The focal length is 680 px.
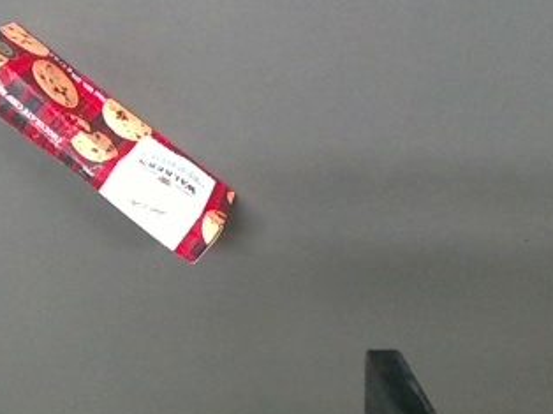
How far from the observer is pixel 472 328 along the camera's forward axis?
646 mm

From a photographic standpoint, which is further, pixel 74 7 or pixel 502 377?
pixel 502 377

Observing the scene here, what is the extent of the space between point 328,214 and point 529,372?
0.244 metres

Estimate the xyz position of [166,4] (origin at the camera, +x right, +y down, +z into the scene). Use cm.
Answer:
(-8.8, -16.2, 52.7)

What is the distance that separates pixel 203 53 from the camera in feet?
1.781

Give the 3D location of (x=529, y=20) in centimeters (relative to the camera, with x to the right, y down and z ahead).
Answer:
(20.3, -15.2, 55.9)

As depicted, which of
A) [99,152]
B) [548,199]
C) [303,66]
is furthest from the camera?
[548,199]

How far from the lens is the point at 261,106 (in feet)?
1.841

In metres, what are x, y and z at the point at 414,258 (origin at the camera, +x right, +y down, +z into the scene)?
(0.119, 0.043, 0.618)

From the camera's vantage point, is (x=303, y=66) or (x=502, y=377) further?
(x=502, y=377)

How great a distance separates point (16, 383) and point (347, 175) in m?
0.352

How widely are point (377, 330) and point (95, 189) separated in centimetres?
28.7

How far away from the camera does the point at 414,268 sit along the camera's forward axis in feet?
2.039

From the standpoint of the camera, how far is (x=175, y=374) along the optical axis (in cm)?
63.2

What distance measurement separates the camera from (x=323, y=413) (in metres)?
0.663

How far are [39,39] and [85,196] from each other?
14.1 centimetres

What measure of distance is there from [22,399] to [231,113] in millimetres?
327

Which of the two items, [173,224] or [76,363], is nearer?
[173,224]

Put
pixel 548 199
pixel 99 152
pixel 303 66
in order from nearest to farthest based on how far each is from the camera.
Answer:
1. pixel 99 152
2. pixel 303 66
3. pixel 548 199

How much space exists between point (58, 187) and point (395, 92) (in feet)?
0.960

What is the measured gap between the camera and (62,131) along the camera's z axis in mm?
491

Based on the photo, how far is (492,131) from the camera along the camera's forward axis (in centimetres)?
58.6

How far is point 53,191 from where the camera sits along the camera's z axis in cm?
56.6
